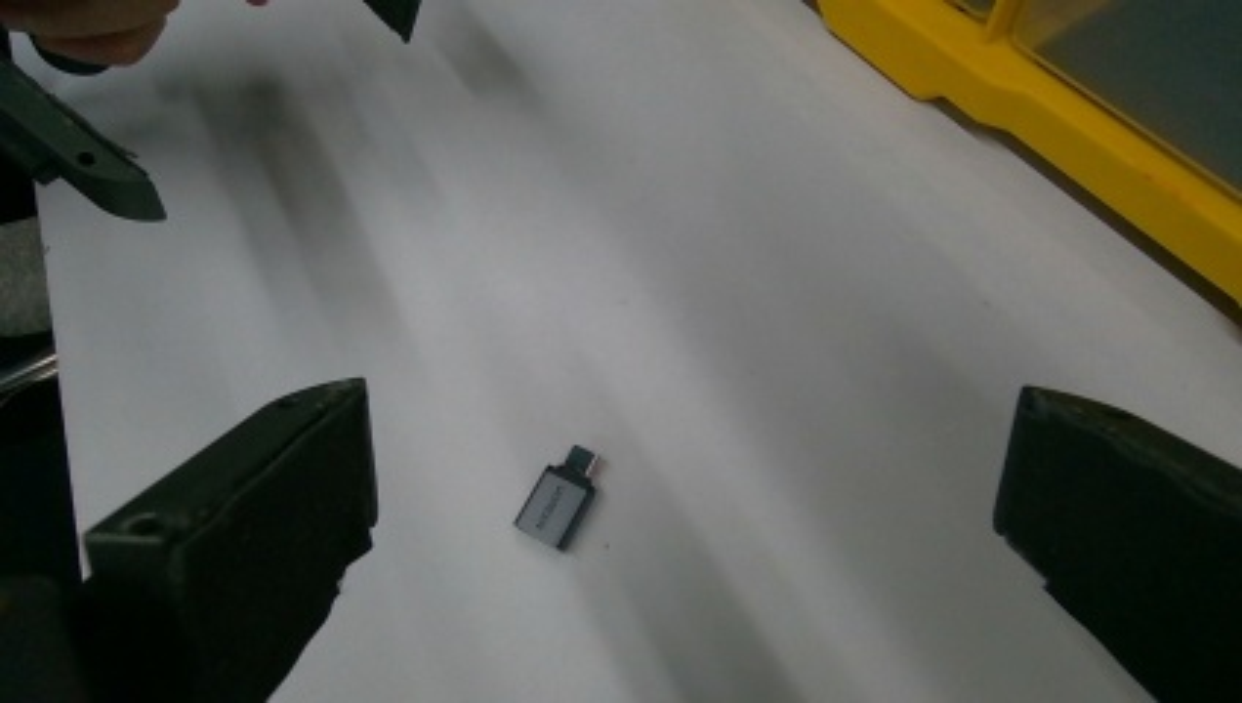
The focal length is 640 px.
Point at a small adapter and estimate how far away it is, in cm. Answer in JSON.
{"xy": [549, 519], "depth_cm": 16.3}
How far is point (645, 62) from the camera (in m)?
0.248
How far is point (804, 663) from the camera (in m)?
0.147
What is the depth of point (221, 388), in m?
0.203
